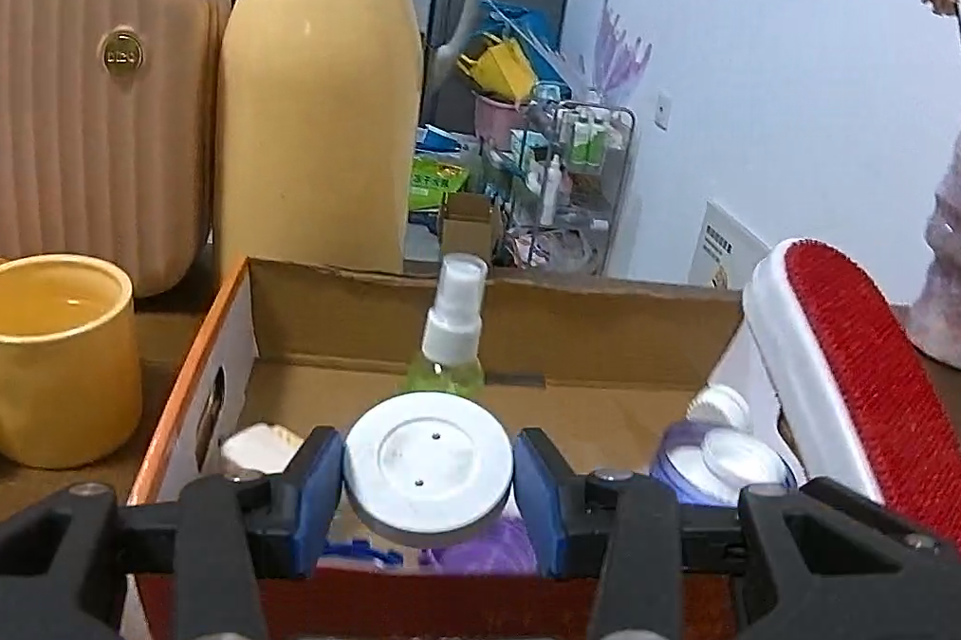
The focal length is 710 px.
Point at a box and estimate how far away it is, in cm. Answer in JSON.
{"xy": [468, 218], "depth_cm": 222.0}
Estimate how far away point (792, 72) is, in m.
1.223
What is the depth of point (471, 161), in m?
2.814
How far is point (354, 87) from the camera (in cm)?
42.7
